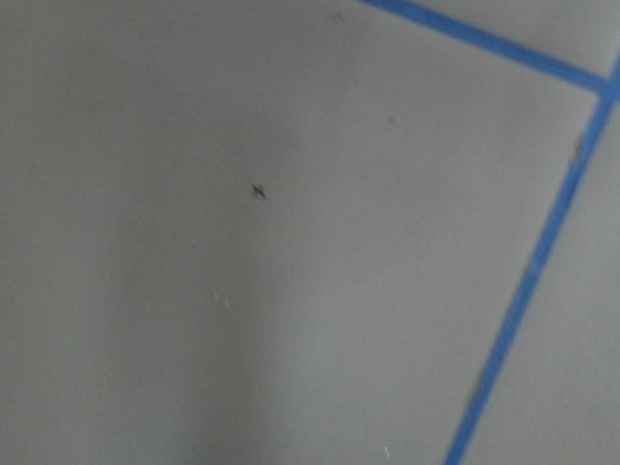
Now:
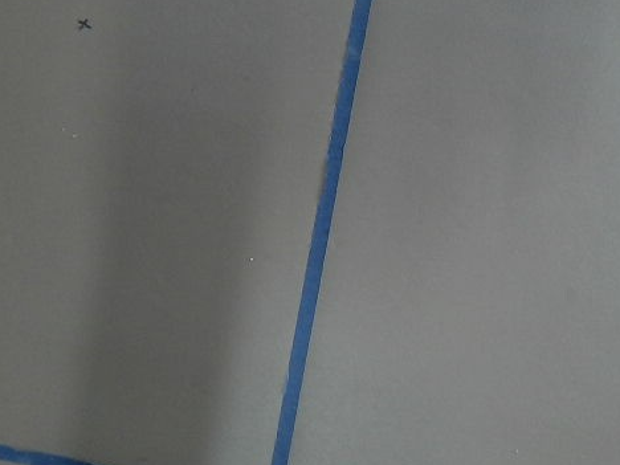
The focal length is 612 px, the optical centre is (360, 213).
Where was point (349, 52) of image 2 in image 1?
[530, 267]
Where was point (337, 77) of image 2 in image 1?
[513, 290]
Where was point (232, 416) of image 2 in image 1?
out of view
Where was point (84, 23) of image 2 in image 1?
[259, 190]
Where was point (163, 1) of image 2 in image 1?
[348, 183]
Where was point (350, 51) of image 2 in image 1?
[532, 266]
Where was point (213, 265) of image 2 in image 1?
[350, 455]
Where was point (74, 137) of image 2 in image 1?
[229, 305]
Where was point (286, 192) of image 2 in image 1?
[438, 396]
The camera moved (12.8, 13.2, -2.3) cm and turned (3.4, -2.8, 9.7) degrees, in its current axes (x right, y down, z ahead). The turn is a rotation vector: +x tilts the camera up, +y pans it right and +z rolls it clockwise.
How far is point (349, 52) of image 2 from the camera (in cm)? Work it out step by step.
In image 1: (530, 267)
Lens distortion: small
With the camera's turn undone = (530, 267) rotated by (-3.4, 2.8, -9.7) degrees = (574, 272)
Parallax in x = 574 - 349 = 225 px
Pixels from centre = 574 - 360 = 214 px
Depth = (focal length * move right - pixels from centre * move ahead) / parallax = (612 * 12.8 - 214 * (-2.3)) / 225 = (7833.6 - (-492.2)) / 225 = 8325.8 / 225 = 37.0 cm
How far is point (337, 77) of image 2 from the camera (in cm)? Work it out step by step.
In image 1: (513, 290)
Lens distortion: small
With the camera's turn undone = (513, 290) rotated by (-3.4, 2.8, -9.7) degrees = (561, 298)
Parallax in x = 561 - 337 = 224 px
Pixels from centre = 561 - 360 = 201 px
Depth = (focal length * move right - pixels from centre * move ahead) / parallax = (612 * 12.8 - 201 * (-2.3)) / 224 = (7833.6 - (-462.3)) / 224 = 8295.9 / 224 = 37.0 cm
